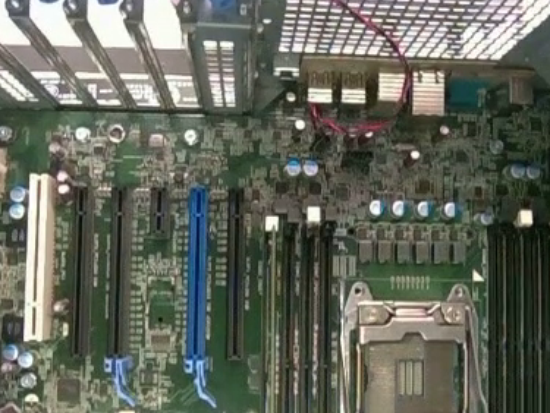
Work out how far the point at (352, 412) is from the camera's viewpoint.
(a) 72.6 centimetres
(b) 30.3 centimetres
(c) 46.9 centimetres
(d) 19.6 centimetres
b
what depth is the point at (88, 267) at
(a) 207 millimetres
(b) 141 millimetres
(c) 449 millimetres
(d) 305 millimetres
d
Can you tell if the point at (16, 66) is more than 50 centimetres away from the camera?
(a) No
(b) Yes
a
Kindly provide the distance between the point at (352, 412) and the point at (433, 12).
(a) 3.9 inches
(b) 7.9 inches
b
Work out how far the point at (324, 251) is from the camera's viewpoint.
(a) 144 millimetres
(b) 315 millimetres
b
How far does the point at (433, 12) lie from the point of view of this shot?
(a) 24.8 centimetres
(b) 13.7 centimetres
a
